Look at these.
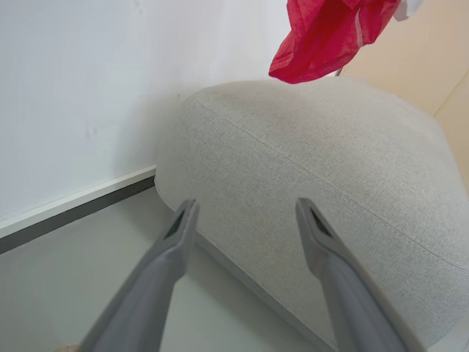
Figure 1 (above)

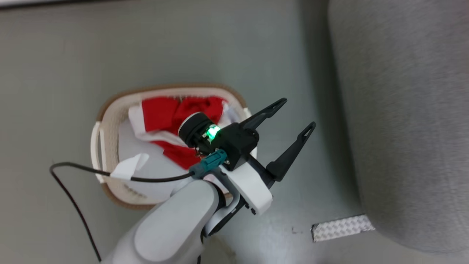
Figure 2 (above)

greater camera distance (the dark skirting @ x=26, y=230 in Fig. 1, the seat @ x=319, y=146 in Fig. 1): dark skirting
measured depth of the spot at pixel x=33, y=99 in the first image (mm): 349
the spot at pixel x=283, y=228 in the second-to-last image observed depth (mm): 338
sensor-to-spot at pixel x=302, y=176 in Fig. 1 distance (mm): 328
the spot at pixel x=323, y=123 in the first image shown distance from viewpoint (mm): 400
